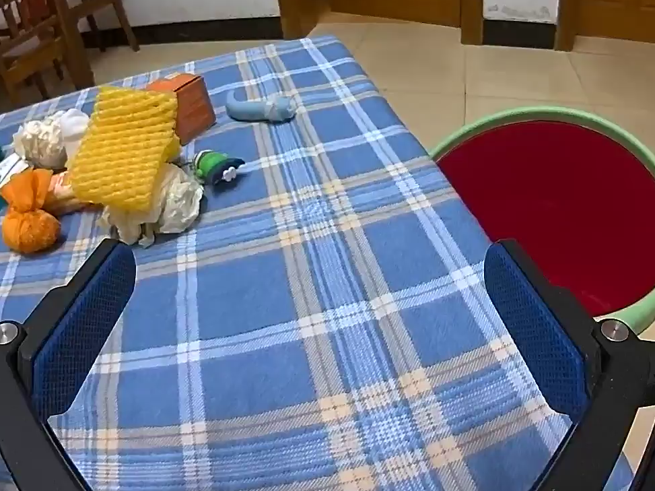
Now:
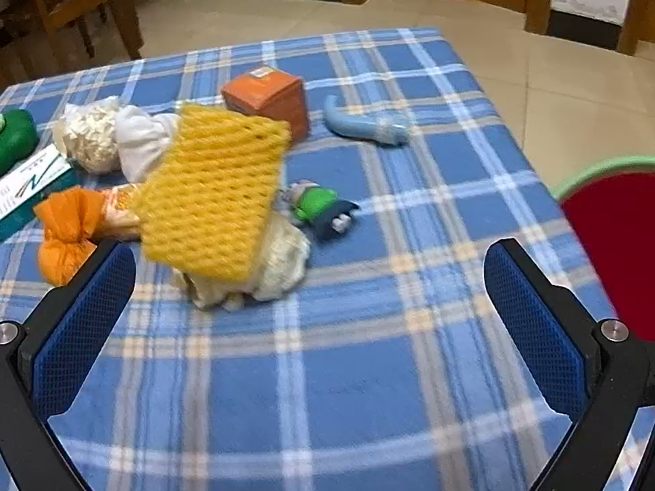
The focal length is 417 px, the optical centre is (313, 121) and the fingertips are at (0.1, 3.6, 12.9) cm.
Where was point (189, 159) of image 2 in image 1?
[104, 123]
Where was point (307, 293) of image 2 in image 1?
[203, 228]
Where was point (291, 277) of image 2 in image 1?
[188, 214]
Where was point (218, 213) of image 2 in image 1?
[125, 158]
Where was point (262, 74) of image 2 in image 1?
[172, 76]
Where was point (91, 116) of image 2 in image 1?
[43, 122]
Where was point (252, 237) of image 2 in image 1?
[150, 174]
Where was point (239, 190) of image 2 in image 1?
[141, 143]
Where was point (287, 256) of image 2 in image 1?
[183, 196]
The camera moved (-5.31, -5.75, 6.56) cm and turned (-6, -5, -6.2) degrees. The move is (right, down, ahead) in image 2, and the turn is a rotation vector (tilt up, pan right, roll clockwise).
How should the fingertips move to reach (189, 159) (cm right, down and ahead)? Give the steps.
In image 1: (104, 123)
Lens distortion: large, but it has little effect on this depth
Without the rotation = (104, 123) rotated by (6, 5, 6.2) degrees = (150, 60)
Shift in y = 60 - 159 = -99 px
Pixels from centre = 60 - 121 = -61 px
Depth = (focal length * move down - pixels from centre * move ahead) / shift = (417 * (-5.75) - (-61) * 6.56) / (-99) = (-2397.75 - (-400.16)) / (-99) = -1997.59 / (-99) = 20.2 cm
Right of the camera: about -6.2 cm
Down from the camera: about 1.9 cm
From the fingertips = (right, down, depth) - fingertips = (-6.2, 1.9, 20.2) - (0.1, 3.6, 12.9) = (-6.3, -1.7, 7.3) cm
Between the fingers? no
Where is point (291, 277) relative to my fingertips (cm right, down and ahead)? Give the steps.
In image 1: (188, 214)
Lens distortion: small
Without the rotation = (188, 214) rotated by (6, 5, 6.2) degrees = (222, 156)
Shift in y = 156 - 277 = -121 px
Pixels from centre = 156 - 121 = 35 px
Depth = (focal length * move down - pixels from centre * move ahead) / shift = (417 * (-5.75) - 35 * 6.56) / (-121) = (-2397.75 - 229.6) / (-121) = -2627.35 / (-121) = 21.7 cm
Right of the camera: about -1.2 cm
Down from the camera: about 8.6 cm
From the fingertips = (right, down, depth) - fingertips = (-1.2, 8.6, 21.7) - (0.1, 3.6, 12.9) = (-1.3, 5.0, 8.8) cm
Between the fingers? no
